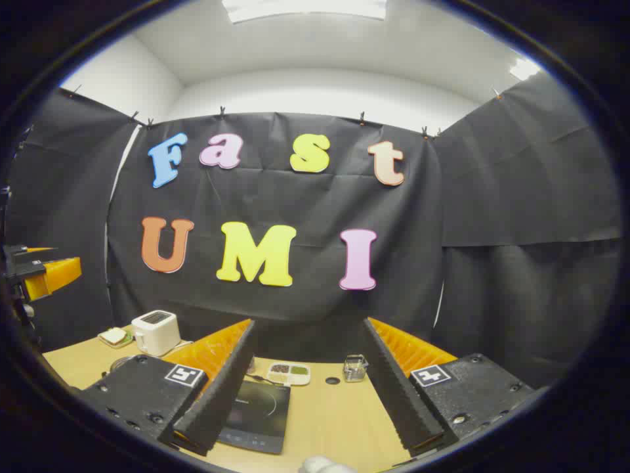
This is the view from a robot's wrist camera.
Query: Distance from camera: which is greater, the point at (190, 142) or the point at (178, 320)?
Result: the point at (190, 142)
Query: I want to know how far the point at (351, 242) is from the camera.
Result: approximately 906 millimeters
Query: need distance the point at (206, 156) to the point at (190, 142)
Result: approximately 216 millimeters
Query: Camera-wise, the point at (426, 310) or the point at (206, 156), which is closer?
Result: the point at (426, 310)
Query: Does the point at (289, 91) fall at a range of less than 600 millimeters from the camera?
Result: nope
